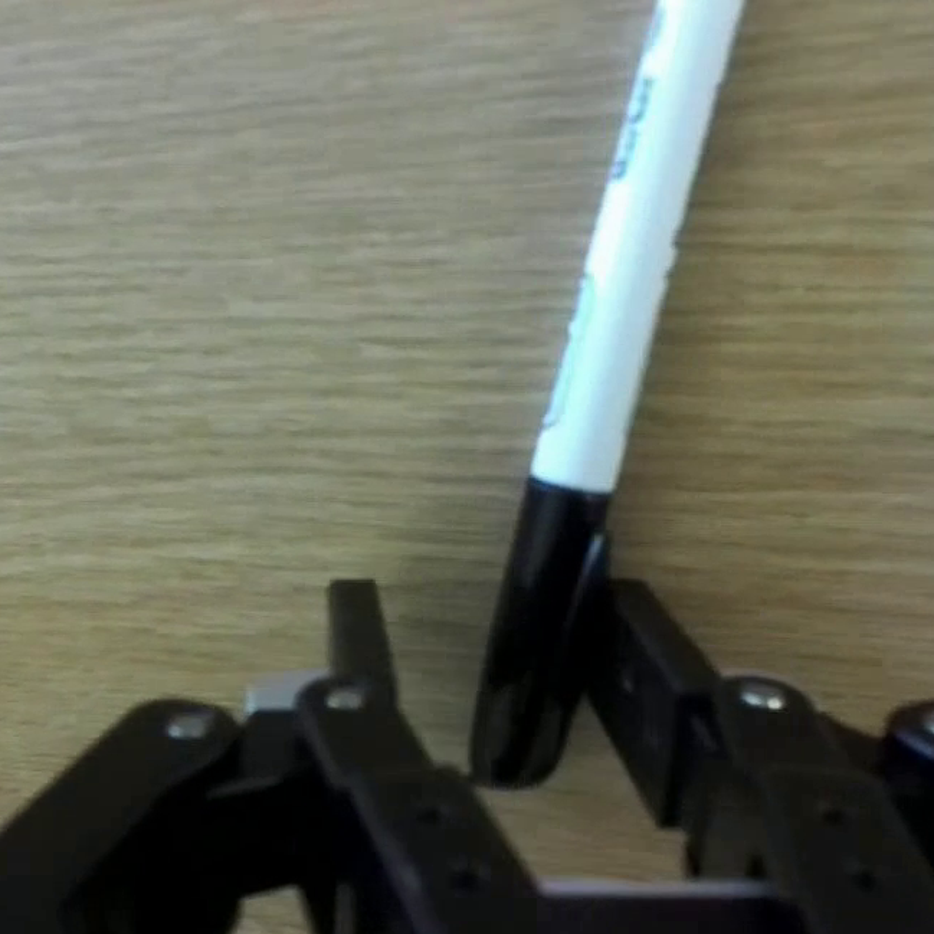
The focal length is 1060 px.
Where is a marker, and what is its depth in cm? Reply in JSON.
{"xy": [553, 534], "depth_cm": 15.7}
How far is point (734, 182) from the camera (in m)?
0.157
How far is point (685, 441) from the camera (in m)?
0.166
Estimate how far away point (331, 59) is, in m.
0.167
